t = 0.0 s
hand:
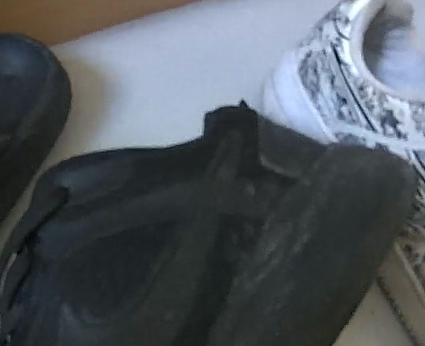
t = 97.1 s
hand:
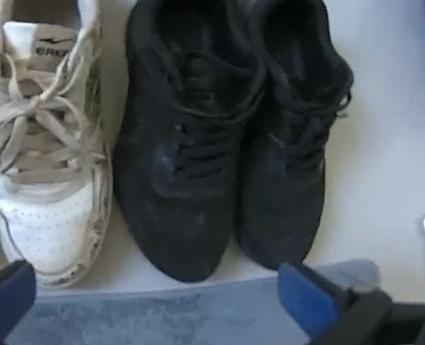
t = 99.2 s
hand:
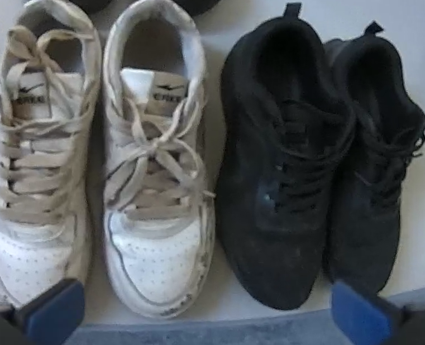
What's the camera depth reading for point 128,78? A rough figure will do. 33 centimetres
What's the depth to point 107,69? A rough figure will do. 34 centimetres
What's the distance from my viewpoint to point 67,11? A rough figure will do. 31 centimetres
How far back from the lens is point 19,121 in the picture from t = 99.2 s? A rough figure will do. 31 centimetres
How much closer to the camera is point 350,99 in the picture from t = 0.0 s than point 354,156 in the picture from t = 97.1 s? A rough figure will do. 26 centimetres
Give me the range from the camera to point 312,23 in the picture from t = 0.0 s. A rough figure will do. 41 centimetres
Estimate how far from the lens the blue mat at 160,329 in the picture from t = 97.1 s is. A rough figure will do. 41 centimetres
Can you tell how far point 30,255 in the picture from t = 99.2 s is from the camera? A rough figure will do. 32 centimetres
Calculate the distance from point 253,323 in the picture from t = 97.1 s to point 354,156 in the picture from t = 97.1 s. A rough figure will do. 24 centimetres
